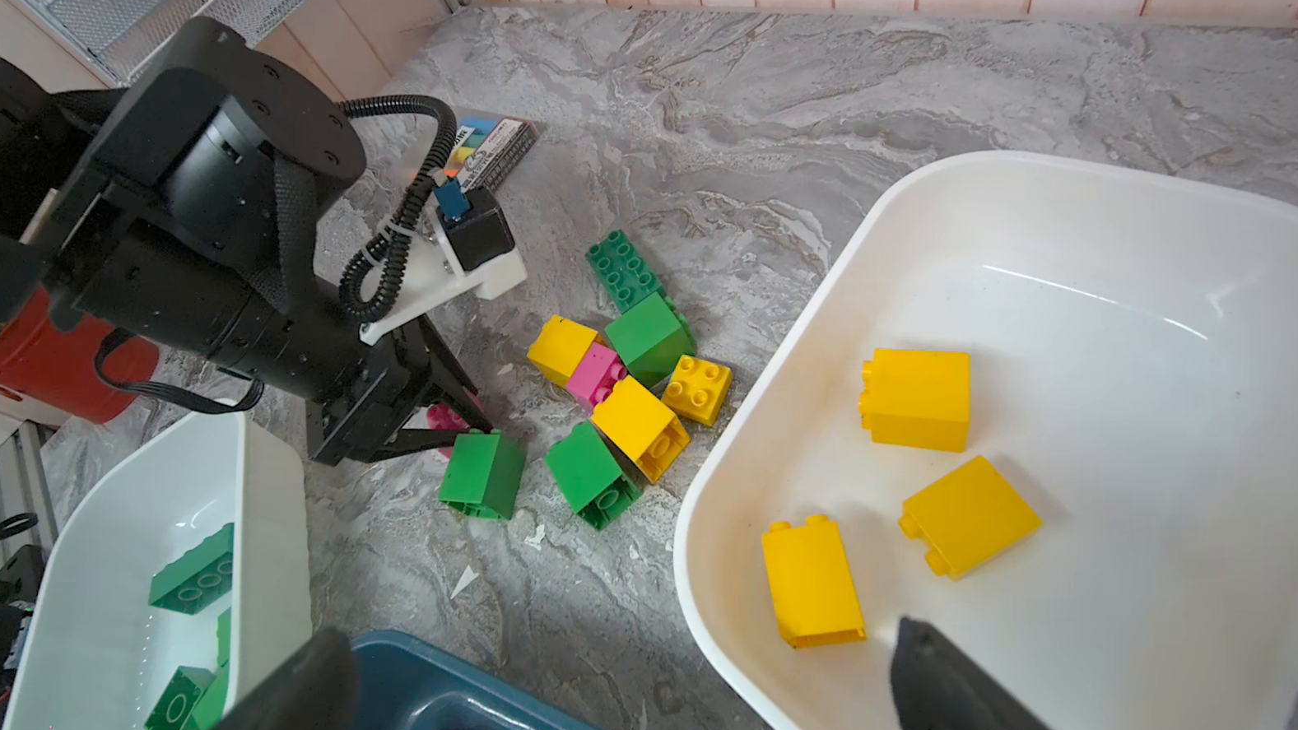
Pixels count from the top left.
Let's figure out how wide the yellow lego at (x=816, y=610) is.
3.2 centimeters
Can you tell me which is farther away, the dark green oblong lego at (x=482, y=480) or the yellow lego at (x=816, y=610)?
the dark green oblong lego
